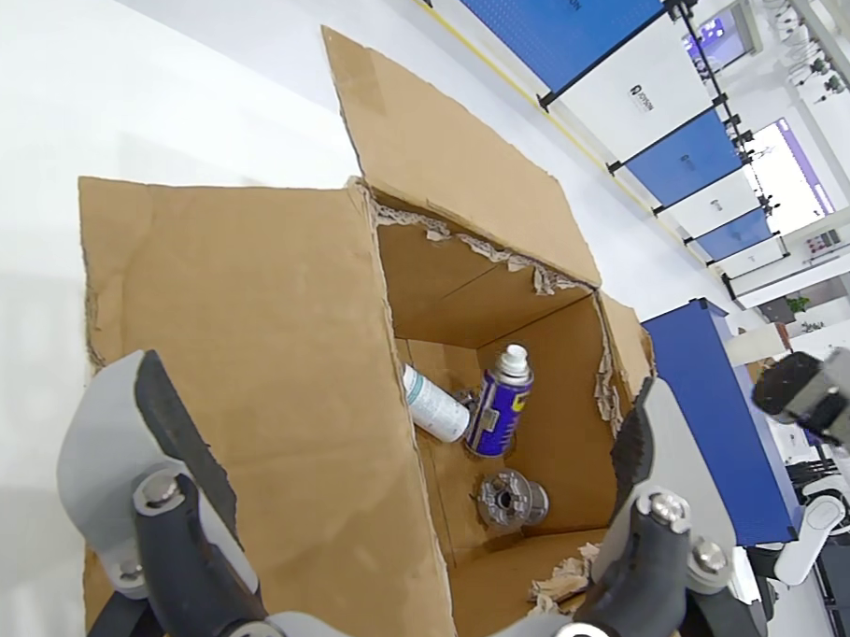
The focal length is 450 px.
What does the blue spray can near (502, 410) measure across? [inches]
For the blue spray can near (502, 410), the width is 1.7 in.
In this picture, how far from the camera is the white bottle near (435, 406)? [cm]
From the lens, the white bottle near (435, 406) is about 39.2 cm away.
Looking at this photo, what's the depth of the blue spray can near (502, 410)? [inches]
The blue spray can near (502, 410) lies at roughly 16.4 in from the camera.
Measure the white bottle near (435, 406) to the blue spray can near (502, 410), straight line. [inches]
Measured point to point, the white bottle near (435, 406) and the blue spray can near (502, 410) are 2.6 in apart.
